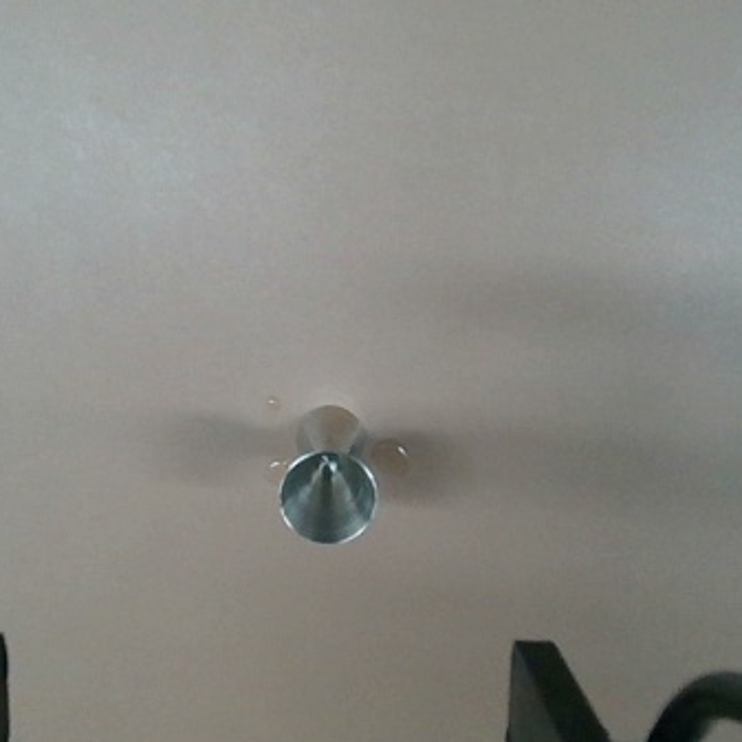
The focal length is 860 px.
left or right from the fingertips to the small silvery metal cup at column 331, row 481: right
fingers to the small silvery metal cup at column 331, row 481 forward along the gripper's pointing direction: 266 mm
